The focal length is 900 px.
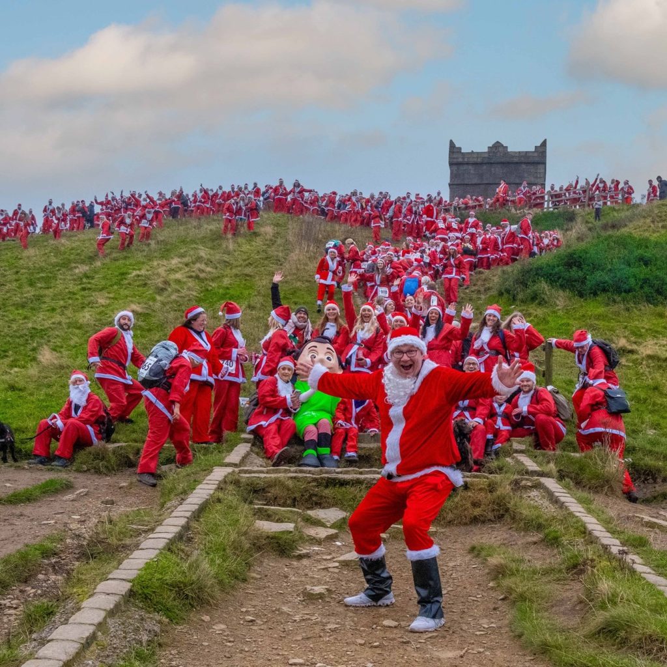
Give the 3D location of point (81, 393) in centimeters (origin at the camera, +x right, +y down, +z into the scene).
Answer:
(-327, 78, 1167)

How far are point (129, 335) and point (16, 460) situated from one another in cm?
230

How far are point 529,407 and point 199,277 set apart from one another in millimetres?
15318

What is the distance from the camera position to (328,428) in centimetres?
1039

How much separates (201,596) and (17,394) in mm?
10738

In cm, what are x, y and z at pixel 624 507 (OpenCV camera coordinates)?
(300, 179, 927)

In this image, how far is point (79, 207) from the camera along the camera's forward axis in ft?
120

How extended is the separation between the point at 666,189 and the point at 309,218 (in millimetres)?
14813

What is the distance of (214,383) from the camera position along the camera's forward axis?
462 inches

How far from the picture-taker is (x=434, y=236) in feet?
87.0

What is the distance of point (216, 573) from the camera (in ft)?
20.4

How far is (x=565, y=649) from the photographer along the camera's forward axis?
4961 millimetres

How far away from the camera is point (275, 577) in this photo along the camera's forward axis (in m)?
6.77

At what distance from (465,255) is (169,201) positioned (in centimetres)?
1566

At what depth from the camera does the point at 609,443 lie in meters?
10.7

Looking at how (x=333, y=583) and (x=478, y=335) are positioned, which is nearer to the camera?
(x=333, y=583)

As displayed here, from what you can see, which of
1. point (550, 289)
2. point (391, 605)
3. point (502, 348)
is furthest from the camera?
point (550, 289)

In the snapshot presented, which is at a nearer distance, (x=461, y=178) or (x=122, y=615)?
(x=122, y=615)

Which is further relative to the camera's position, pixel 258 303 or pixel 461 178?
pixel 461 178

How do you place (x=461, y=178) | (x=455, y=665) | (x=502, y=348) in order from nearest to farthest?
(x=455, y=665) < (x=502, y=348) < (x=461, y=178)

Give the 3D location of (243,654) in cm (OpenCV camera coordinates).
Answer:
(-52, 185, 520)

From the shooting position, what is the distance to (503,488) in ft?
28.0

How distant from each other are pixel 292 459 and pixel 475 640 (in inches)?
202
